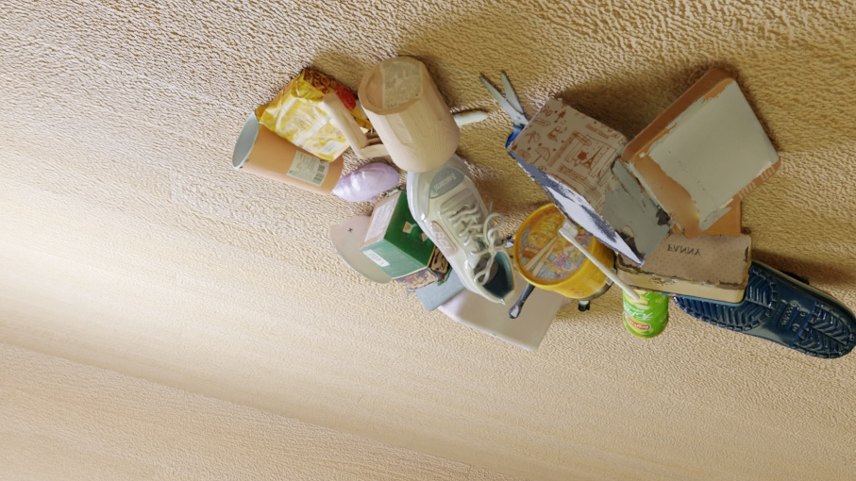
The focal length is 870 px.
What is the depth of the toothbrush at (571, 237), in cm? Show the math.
Opposite edges: (562, 225), (641, 298)
Actual span parallel to the image plane ≈ 13.5 cm
Span in pixels = √((641 − 562)² + (298 − 225)²) = 108 px
Depth = focal length × actual span ÷ span in pixels = 870 × 13.5 ÷ 108 = 108.8 cm
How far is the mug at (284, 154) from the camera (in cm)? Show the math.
Opposite edges: (238, 137), (334, 185)
Actual span parallel to the image plane ≈ 13.7 cm
Span in pixels = √((334 − 238)² + (185 − 137)²) = 107 px
Depth = focal length × actual span ÷ span in pixels = 870 × 13.7 ÷ 107 = 111.4 cm
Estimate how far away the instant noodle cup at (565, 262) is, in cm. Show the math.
Opposite edges: (519, 226), (604, 293)
Actual span parallel to the image plane ≈ 14.5 cm
Span in pixels = √((604 − 519)² + (293 − 226)²) = 108 px
Depth = focal length × actual span ÷ span in pixels = 870 × 14.5 ÷ 108 = 116.8 cm
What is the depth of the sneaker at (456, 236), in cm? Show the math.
Opposite edges: (415, 172), (501, 303)
Actual span parallel to the image plane ≈ 19.9 cm
Span in pixels = √((501 − 415)² + (303 − 172)²) = 157 px
Depth = focal length × actual span ÷ span in pixels = 870 × 19.9 ÷ 157 = 110.3 cm
